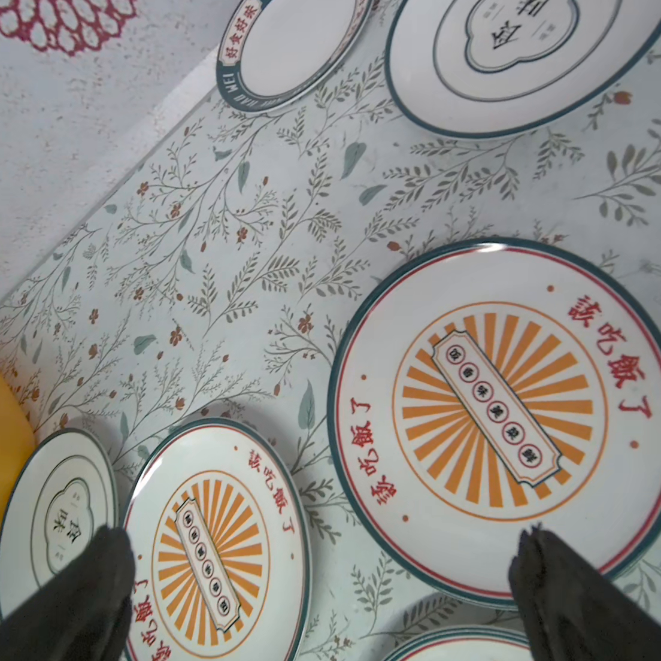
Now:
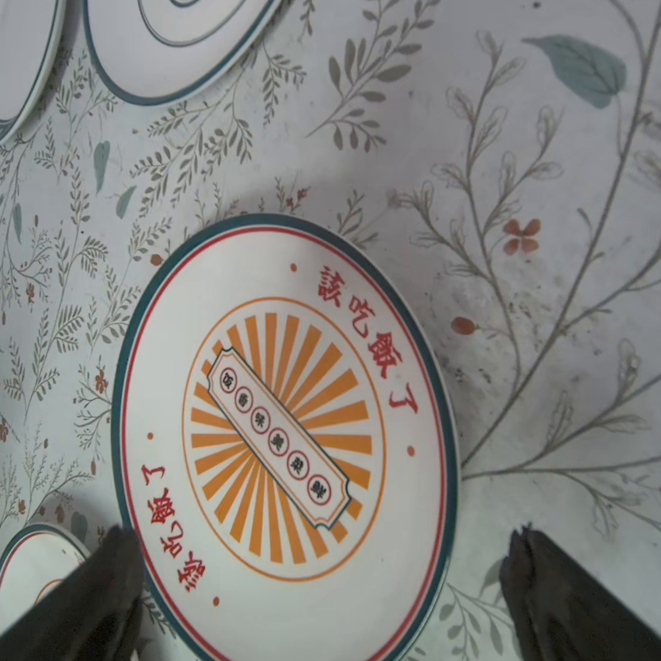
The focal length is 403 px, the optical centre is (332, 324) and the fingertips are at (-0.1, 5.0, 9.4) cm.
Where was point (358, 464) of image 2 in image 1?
[574, 445]
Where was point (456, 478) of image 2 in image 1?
out of view
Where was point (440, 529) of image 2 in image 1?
[658, 507]
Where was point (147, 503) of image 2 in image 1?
[350, 428]
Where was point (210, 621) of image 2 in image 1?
[398, 530]
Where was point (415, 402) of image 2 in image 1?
[649, 410]
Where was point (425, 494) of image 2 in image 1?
[645, 479]
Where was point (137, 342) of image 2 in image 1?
[376, 304]
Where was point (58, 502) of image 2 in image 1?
[226, 409]
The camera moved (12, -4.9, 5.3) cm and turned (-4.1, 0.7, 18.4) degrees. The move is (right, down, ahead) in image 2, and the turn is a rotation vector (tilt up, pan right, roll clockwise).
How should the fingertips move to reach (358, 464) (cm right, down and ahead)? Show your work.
Same point in image 1: (574, 445)
Lens distortion: small
With the camera's turn undone = (574, 445) rotated by (4.1, -0.7, -18.4) degrees = (585, 334)
Disparity in x = 585 - 358 = 227 px
Pixels from centre = 585 - 332 = 253 px
Depth = (focal length * move right - pixels from centre * move ahead) / disparity = (403 * 12 - 253 * 5.3) / 227 = (4836 - 1340.9) / 227 = 3495.1 / 227 = 15.4 cm
Right of the camera ≈ 1.0 cm
Down from the camera ≈ 5.0 cm
Offset = (right, down, depth) - fingertips = (1.0, 5.0, 15.4) - (-0.1, 5.0, 9.4) = (1.1, 0.0, 6.0) cm
Is that point where the fingertips would close? no
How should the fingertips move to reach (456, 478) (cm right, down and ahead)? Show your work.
Same point in image 1: out of view, so can't triangulate
Estimated depth ≈ 12.2 cm
Right of the camera ≈ 3.8 cm
Down from the camera ≈ 4.4 cm
Offset = (right, down, depth) - fingertips = (3.8, 4.4, 12.2) - (-0.1, 5.0, 9.4) = (3.9, -0.6, 2.8) cm
Is that point where the fingertips would close? no
